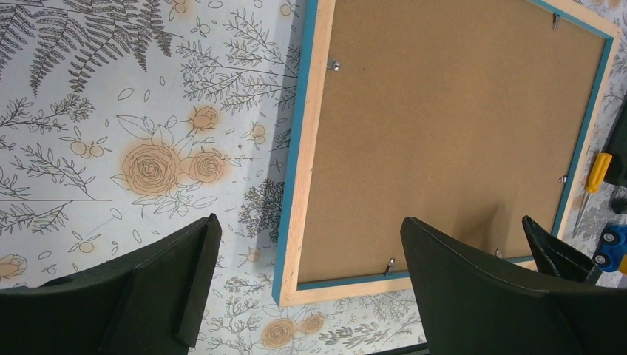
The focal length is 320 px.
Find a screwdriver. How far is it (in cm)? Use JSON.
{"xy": [604, 158], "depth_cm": 50.6}
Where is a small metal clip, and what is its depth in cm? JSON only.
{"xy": [333, 66], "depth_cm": 27.1}
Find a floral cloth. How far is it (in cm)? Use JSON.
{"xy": [148, 83], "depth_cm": 22.6}
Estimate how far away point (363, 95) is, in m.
0.295
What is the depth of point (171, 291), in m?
0.099
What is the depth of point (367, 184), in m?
0.322
